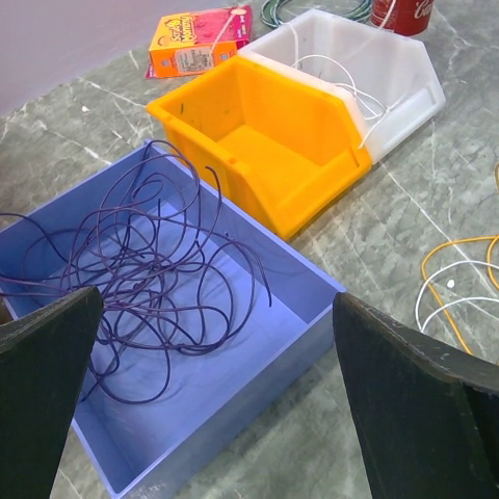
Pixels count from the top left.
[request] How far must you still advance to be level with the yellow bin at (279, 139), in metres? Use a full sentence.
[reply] Depth-wise, along the approach, the yellow bin at (279, 139) lies in front of the fingers by 0.29 metres.
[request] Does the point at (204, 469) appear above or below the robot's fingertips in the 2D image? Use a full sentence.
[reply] The point at (204, 469) appears below the robot's fingertips in the 2D image.
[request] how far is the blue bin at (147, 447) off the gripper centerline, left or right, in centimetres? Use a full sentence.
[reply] The horizontal offset in the image from the tool tip to the blue bin at (147, 447) is 5 centimetres left.
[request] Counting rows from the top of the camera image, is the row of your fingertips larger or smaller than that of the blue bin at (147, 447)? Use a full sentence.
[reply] The row number is smaller for the fingertips.
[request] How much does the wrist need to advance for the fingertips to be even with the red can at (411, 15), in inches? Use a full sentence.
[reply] For the fingertips to be even with the red can at (411, 15), the arm must advance 16 inches.
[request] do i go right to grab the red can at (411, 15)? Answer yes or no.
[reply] Yes
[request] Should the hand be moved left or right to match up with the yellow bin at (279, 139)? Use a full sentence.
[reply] To grasp the yellow bin at (279, 139), the jaws have to slide right.
